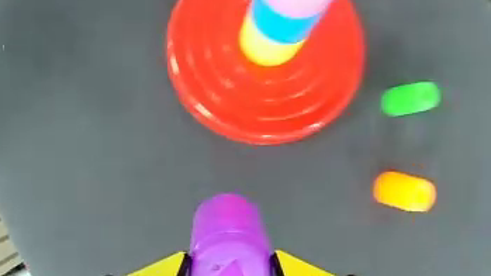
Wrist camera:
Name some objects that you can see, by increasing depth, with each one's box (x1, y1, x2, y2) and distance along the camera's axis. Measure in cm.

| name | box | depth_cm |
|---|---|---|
| yellow cylinder | [373, 172, 436, 211] | 22.7 |
| green cylinder | [381, 82, 442, 117] | 23.0 |

